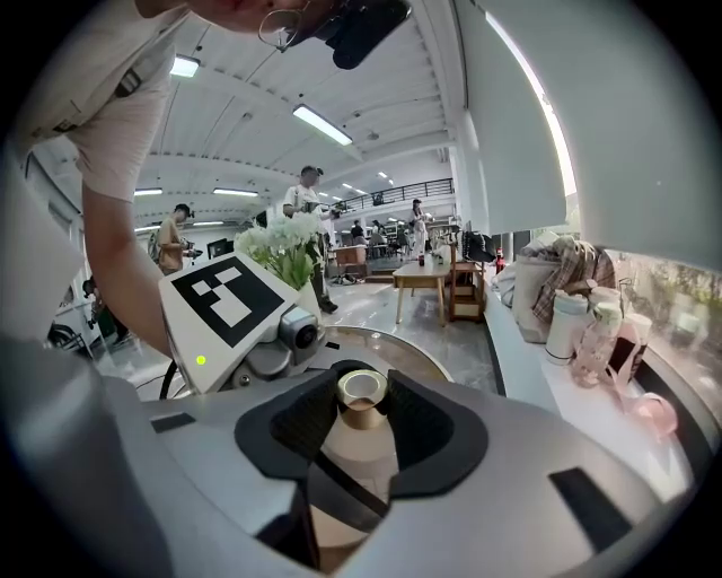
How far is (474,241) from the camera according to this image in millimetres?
1157

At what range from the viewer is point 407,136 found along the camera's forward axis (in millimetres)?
2759

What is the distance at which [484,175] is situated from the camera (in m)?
1.624

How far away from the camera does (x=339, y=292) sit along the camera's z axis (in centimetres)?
292.4

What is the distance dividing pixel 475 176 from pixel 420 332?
2071mm

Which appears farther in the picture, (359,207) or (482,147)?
(359,207)

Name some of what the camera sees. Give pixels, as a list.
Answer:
- gold cap (362,399)
- flask (564,326)
- bag (539,282)

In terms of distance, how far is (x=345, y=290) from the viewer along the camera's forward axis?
119.37 inches

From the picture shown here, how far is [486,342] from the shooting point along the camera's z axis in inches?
41.34

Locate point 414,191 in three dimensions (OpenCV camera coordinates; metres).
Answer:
(1.407, -2.586, 4.338)

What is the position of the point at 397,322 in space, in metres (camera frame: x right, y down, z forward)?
(0.319, 0.364, 1.586)

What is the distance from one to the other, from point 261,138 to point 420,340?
3891 mm

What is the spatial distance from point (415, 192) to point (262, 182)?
168.69 inches

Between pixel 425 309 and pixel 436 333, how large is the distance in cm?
53.0

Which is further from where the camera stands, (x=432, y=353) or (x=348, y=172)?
(x=348, y=172)

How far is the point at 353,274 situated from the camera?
13.286 feet

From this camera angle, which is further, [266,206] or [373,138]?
[266,206]

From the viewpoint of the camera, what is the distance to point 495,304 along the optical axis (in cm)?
86.0
